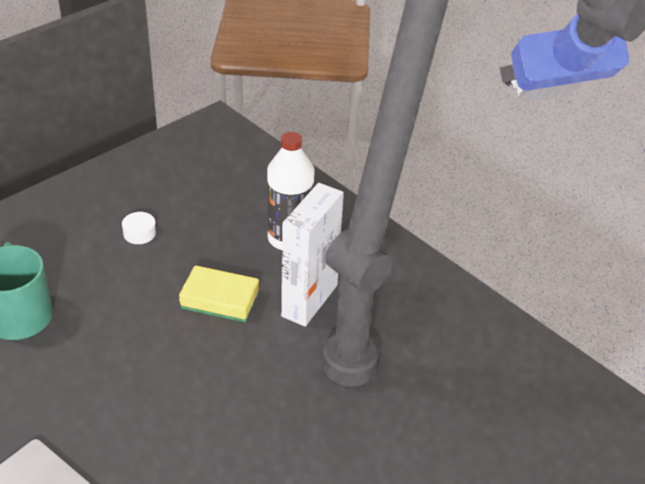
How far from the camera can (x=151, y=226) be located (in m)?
1.48

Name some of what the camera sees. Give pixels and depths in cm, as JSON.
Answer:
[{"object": "mug", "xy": [26, 301], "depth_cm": 129.3}, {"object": "bottle", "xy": [287, 184], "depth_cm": 139.6}]

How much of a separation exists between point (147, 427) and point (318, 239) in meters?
0.33

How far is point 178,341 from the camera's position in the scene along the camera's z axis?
4.387ft

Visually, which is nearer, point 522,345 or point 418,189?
point 522,345

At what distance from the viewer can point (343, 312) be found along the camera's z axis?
4.011ft

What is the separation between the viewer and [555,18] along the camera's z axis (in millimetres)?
3881

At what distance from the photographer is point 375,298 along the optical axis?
1412 millimetres

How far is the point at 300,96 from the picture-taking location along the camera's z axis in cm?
340.8

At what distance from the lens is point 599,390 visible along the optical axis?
130.2 centimetres

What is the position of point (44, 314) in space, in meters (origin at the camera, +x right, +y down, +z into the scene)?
(-0.380, 0.099, 1.336)

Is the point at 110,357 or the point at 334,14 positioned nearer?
the point at 110,357

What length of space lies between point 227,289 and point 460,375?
344 mm

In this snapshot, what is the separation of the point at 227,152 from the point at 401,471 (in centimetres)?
68.2

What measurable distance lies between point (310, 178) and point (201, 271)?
0.674 feet

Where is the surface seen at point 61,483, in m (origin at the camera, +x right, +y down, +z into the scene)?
(-0.307, 0.284, 1.150)

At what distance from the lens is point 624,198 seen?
10.015 feet

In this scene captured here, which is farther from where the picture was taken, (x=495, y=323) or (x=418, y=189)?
(x=418, y=189)
